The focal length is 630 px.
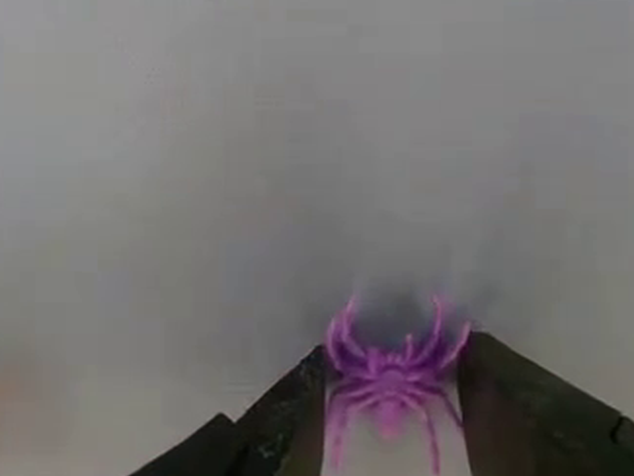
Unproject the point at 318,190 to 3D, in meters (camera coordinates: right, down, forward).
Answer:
(0.000, -0.007, 0.097)

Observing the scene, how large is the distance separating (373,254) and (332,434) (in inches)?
1.29

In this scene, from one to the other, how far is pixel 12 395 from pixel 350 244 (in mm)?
61

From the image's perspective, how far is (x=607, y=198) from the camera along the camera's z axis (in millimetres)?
100

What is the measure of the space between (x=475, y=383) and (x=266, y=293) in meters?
0.035

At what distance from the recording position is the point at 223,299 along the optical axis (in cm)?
10.1

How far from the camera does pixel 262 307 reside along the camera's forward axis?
0.101 metres

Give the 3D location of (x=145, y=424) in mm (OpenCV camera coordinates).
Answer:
(-29, 31, 106)

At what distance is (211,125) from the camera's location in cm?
9.4

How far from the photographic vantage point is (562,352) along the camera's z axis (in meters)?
0.106

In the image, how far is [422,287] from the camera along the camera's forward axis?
102mm

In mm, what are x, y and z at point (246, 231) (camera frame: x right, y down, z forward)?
(-11, -1, 98)

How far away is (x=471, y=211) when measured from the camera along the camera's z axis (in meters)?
0.099

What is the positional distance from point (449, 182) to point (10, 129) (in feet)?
0.216

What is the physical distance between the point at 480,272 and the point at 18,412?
0.080 metres

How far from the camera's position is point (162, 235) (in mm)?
98

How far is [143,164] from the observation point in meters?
0.095
